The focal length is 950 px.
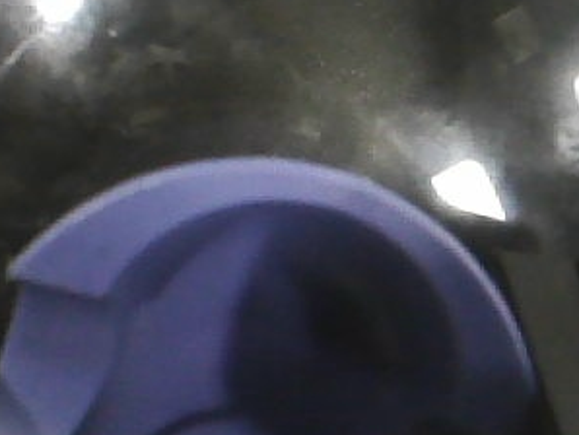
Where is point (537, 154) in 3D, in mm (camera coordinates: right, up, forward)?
(55, 14, 214)

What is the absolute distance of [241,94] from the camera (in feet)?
0.715

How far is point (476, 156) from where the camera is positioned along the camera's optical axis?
0.221 metres

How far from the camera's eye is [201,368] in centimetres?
9.7

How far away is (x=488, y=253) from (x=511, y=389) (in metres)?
0.020

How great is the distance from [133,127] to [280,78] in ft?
0.118

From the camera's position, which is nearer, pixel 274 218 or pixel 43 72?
pixel 274 218

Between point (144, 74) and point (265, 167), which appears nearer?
point (265, 167)

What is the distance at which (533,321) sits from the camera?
103 millimetres

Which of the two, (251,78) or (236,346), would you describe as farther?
(251,78)

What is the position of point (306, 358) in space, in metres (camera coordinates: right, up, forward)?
(0.002, -0.014, 0.097)

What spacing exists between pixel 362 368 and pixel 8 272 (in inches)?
1.48

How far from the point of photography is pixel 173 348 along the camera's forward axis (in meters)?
0.096

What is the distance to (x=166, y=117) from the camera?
218 mm

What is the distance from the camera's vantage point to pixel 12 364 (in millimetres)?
95

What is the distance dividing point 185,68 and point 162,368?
12.9cm

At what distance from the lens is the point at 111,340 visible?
9.5 cm

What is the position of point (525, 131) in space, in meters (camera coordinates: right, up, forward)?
(0.052, 0.019, 0.215)

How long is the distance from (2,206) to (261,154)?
6.2cm

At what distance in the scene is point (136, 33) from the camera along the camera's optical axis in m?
0.211
